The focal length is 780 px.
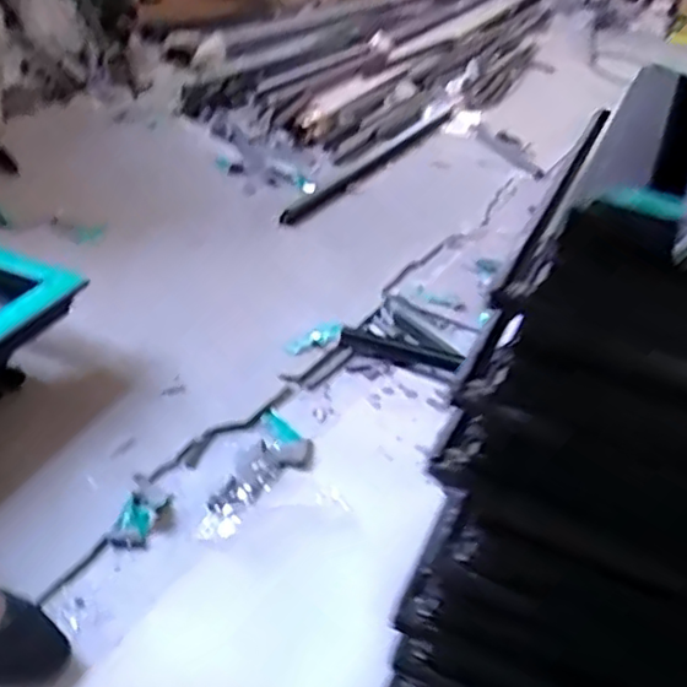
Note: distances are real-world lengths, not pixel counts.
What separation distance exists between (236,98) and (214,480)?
1800 millimetres

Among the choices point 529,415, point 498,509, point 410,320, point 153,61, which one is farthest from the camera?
point 153,61

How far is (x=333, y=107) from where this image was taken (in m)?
2.707

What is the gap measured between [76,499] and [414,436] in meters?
0.504

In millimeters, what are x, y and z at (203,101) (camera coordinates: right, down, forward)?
(-432, -726, 2397)

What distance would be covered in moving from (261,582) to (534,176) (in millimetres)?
1691

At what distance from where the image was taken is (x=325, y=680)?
803 mm

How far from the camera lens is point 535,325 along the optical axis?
1.471 feet

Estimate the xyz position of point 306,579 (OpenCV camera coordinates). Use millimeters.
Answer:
(-46, 282, 909)

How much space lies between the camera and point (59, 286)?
1182 millimetres

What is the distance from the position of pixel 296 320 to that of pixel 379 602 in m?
0.678

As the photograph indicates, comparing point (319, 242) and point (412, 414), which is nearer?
point (412, 414)

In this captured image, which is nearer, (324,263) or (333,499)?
(333,499)

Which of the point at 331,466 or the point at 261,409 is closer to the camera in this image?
the point at 331,466

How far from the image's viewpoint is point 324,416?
1.222 metres

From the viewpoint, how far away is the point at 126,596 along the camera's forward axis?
2.804ft

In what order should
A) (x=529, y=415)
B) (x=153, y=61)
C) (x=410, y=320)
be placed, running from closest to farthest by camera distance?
(x=529, y=415)
(x=410, y=320)
(x=153, y=61)

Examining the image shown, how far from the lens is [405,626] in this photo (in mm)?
557

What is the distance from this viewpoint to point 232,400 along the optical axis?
1.255 m

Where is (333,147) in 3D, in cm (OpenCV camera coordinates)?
(-3.8, -54.9, 228.3)

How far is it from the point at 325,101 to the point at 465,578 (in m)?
2.359

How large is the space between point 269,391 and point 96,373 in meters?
0.274

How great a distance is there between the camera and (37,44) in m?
2.527
